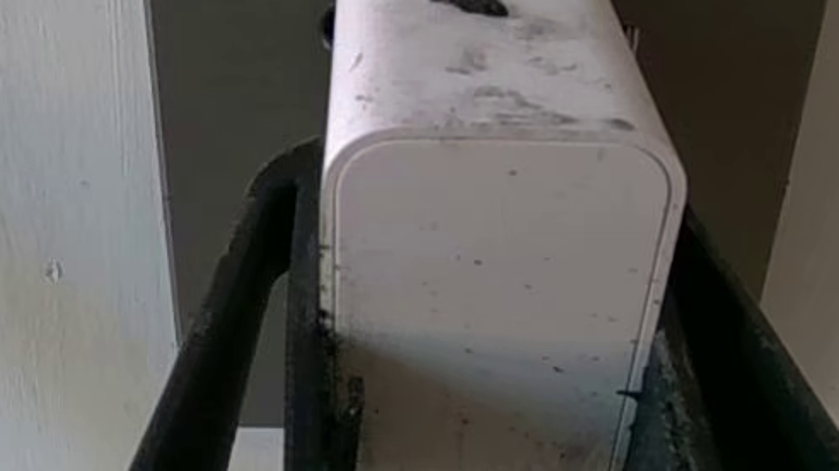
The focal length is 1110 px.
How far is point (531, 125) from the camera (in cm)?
9.3
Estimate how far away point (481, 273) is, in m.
0.098
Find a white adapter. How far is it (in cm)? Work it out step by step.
Pixel: (505, 171)
Opposite edges: (323, 254), (667, 264)
Span in the image = √((667 − 323)² + (264 − 254)²) = 344 px
Real span ≈ 3.0 cm
Depth = focal length × real span / span in the image = 1110 × 3.0 / 344 = 9.7 cm
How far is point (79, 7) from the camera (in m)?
0.165
